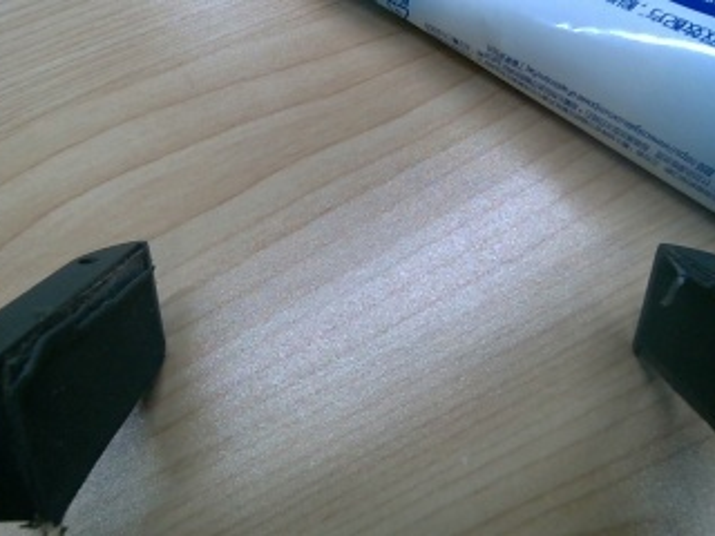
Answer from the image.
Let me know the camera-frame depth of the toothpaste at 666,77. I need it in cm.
approximately 9.3 centimeters
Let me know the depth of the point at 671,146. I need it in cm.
approximately 9.8 centimeters
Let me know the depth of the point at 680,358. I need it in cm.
approximately 7.4 centimeters
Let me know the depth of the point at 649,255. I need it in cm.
approximately 10.6 centimeters
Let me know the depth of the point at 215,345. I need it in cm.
approximately 9.9 centimeters
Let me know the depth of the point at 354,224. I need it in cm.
approximately 10.9 centimeters
